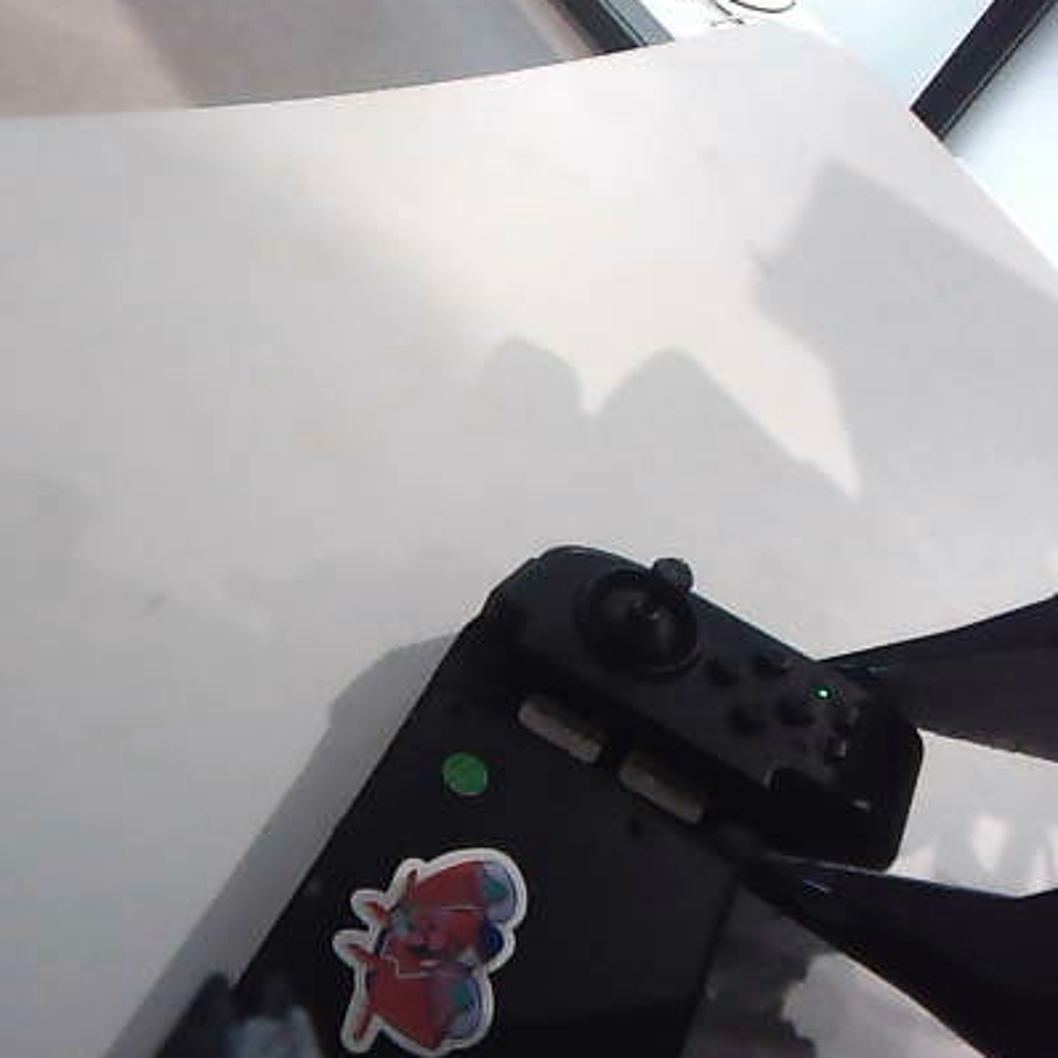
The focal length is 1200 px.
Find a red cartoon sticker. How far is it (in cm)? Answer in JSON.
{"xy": [426, 950], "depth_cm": 23.7}
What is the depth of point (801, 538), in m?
0.38
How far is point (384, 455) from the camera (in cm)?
34.3
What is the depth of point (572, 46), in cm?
192.2
